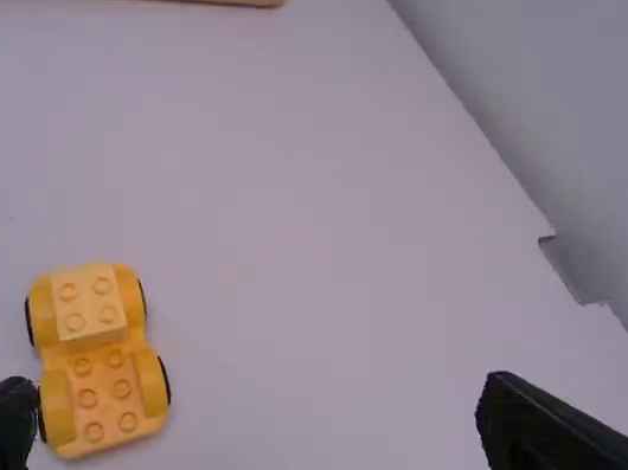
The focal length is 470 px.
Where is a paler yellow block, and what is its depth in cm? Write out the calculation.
Position in the image: (104, 385)
Opposite edges: (76, 267), (112, 446)
Span in pixels = √((112 - 76)² + (446 - 267)²) = 183 px
Physical span ≈ 8.9 cm
Depth = focal length · physical span / span in pixels = 470 · 8.9 / 183 = 22.9 cm
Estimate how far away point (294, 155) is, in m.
0.384
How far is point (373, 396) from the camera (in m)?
0.285
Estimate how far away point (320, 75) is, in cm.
45.8
